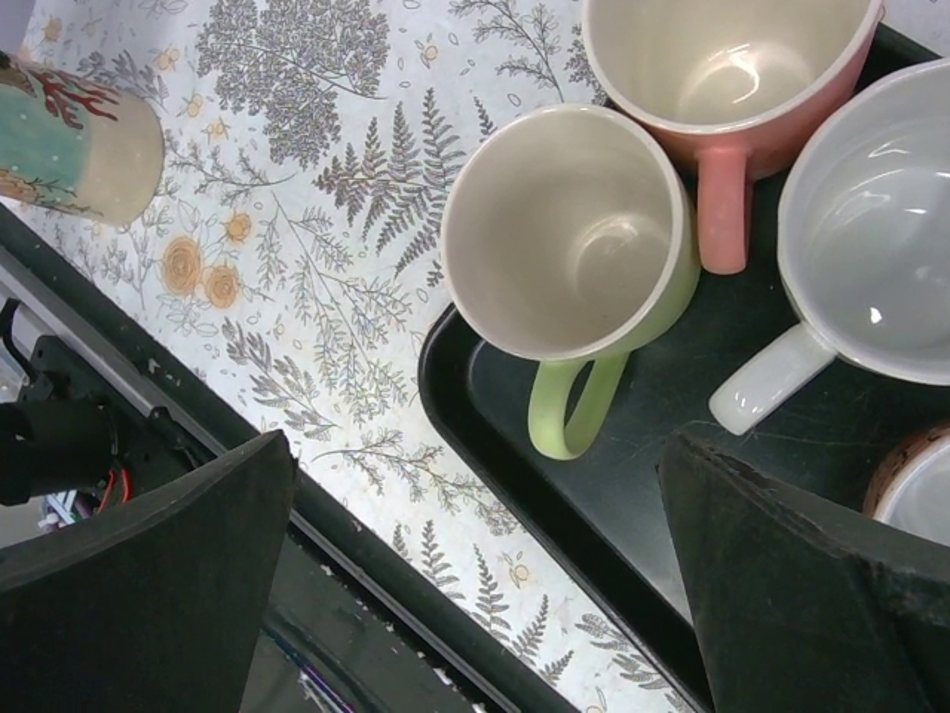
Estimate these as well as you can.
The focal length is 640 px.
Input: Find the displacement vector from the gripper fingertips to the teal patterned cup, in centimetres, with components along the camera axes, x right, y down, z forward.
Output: (-25.4, -14.8, 20.4)
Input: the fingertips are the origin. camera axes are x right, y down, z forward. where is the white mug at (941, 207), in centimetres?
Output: (17.5, -7.7, 8.9)
